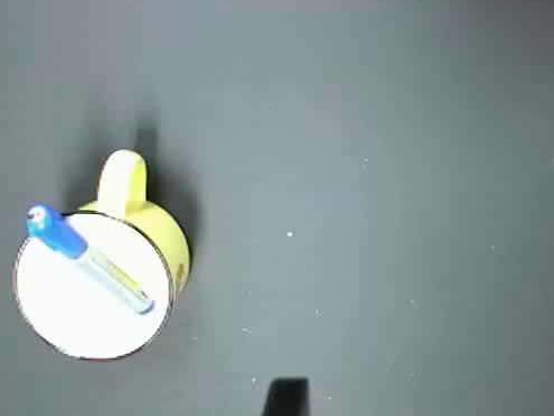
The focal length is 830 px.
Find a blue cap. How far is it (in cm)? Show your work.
Pixel: (48, 228)
Opposite edges: (27, 214), (85, 249)
Size in the image = sqrt((85 - 27)^2 + (249 - 214)^2) = 68 px
Real size: about 3.8 cm
Distance from the camera = focal length * real size / size in the image = 830 * 3.8 / 68 = 46.4 cm
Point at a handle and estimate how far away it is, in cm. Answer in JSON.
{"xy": [124, 171], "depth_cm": 50.9}
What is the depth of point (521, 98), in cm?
56.2
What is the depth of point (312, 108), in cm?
56.0
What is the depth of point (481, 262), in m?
0.598
